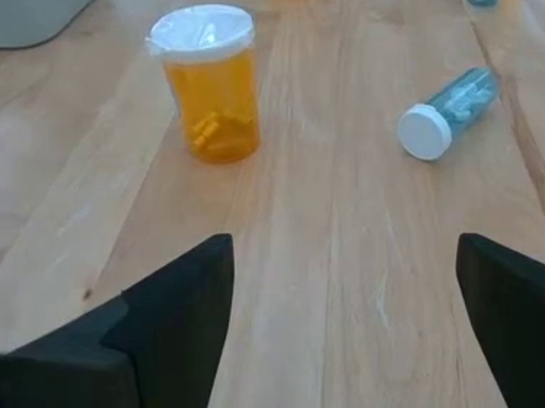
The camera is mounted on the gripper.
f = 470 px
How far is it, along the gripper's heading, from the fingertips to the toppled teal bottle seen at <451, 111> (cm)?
13
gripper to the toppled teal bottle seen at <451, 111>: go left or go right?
right
